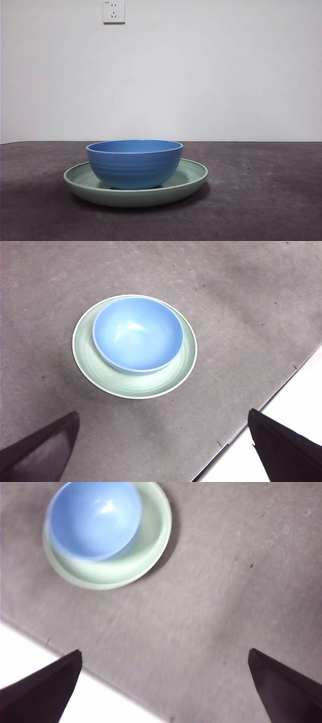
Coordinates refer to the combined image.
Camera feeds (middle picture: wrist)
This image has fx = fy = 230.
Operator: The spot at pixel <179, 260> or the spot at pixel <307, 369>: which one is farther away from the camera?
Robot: That would be the spot at pixel <179, 260>.
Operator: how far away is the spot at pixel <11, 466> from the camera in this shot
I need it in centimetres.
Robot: 7.5 cm from the camera.
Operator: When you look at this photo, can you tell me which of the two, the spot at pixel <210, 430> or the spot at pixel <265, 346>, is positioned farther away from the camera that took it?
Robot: Looks like the spot at pixel <265, 346>.
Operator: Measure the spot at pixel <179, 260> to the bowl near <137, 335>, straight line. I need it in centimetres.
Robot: Estimated: 23.9 cm.
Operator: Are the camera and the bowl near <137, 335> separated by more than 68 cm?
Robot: no
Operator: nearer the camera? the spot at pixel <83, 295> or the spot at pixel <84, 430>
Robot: The nearer one is the spot at pixel <84, 430>.
